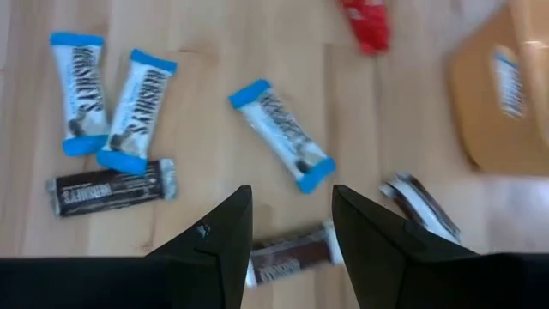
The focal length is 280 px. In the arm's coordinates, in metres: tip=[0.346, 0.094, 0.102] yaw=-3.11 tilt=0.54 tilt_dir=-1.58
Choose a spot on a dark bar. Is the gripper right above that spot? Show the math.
Dark bar: pixel (287, 252)
Spot straight below the gripper: (283, 203)
Gap right in the picture ≈ 0.002 m
Gap up in the picture ≈ -0.035 m
Picture right, in the arm's axes = (cos(yaw), sin(yaw)) = (cos(-3.11), sin(-3.11)) = (-1.000, -0.032)
Picture up, in the arm's axes = (-sin(yaw), cos(yaw)) = (0.032, -1.000)
Move = gap right × picture right + gap up × picture up = 0.002 × (-1.000, -0.032) + (-0.035) × (0.032, -1.000) = (-0.003, 0.035) m
New position = tip + move = (0.346, 0.094) + (-0.003, 0.035) = (0.343, 0.129) m
Distance to move = √((-0.003)² + 0.035²) = 0.035 m
Lined up (within 0.02 m)? 0.035 ≥ 0.02, so no
